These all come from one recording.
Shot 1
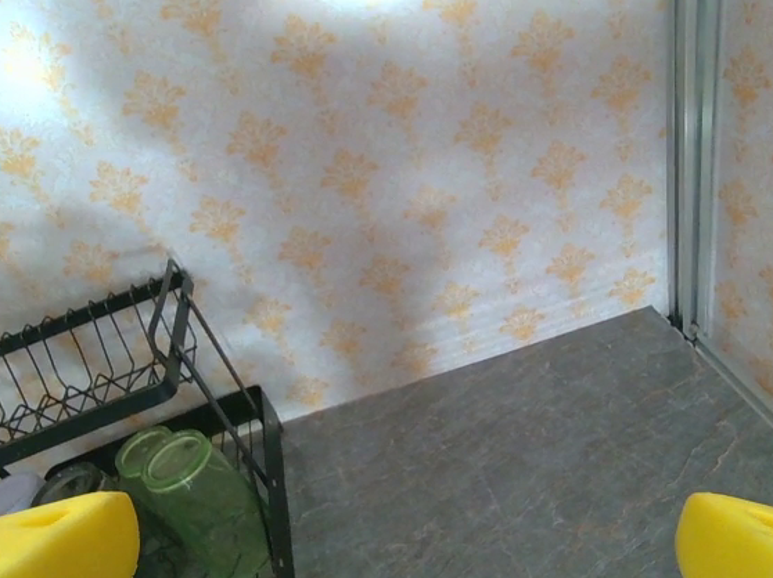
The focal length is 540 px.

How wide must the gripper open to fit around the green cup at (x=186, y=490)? Approximately 72 mm
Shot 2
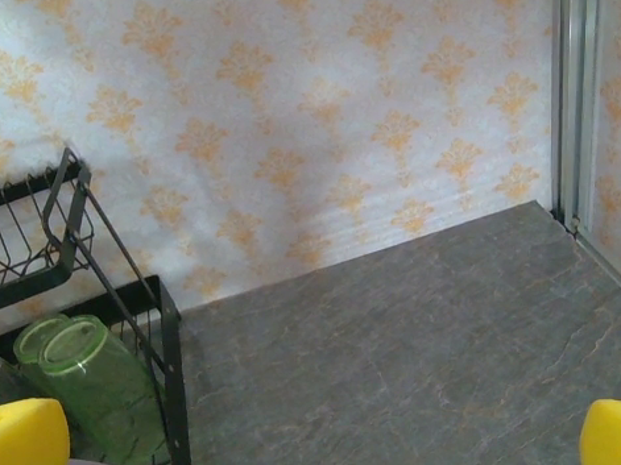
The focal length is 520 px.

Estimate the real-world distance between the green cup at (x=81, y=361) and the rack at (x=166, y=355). Approximately 131 mm
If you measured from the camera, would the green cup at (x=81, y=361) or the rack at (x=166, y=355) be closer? The green cup
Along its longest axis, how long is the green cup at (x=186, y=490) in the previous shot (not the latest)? Approximately 152 mm
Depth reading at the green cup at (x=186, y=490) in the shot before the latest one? Approximately 448 mm
